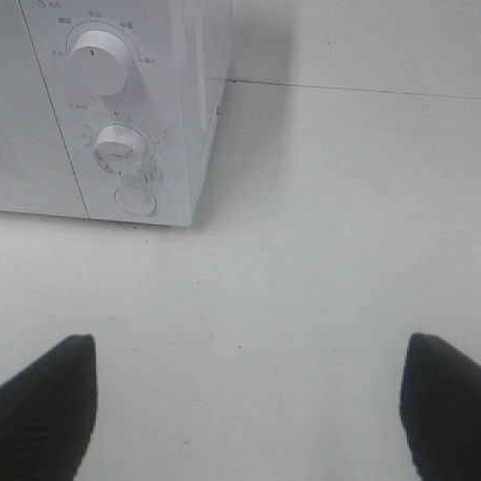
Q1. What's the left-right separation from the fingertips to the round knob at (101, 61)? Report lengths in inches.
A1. 3.4in to the left

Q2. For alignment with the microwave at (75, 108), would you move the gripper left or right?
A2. left

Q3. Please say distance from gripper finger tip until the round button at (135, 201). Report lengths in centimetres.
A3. 35.1cm

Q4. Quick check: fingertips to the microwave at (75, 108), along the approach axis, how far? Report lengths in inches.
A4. 11.4in

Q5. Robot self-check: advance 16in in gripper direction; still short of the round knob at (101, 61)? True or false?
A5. false

